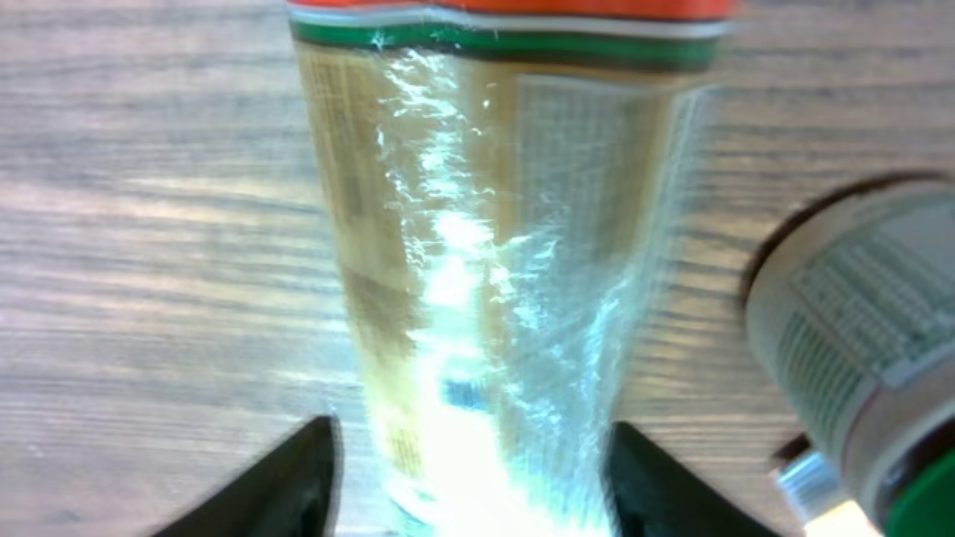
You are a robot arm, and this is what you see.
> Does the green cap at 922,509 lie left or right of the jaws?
Right, I think.
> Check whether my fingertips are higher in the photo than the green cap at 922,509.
Yes.
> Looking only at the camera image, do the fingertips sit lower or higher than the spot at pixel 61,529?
The fingertips are higher in the camera image.
